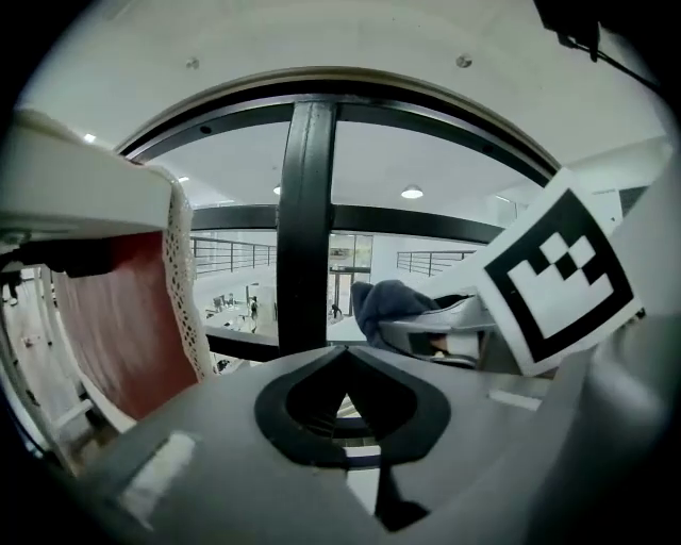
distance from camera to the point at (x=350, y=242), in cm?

812.9 centimetres.

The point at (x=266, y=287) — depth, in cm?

The point at (x=266, y=287) sits about 757.4 centimetres away.

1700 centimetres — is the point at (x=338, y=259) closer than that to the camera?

yep

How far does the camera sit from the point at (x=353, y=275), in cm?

Roughly 823.9 centimetres.

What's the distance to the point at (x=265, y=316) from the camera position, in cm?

It's roughly 757.9 centimetres from the lens.

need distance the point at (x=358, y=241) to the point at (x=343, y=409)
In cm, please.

Around 722.2 centimetres.

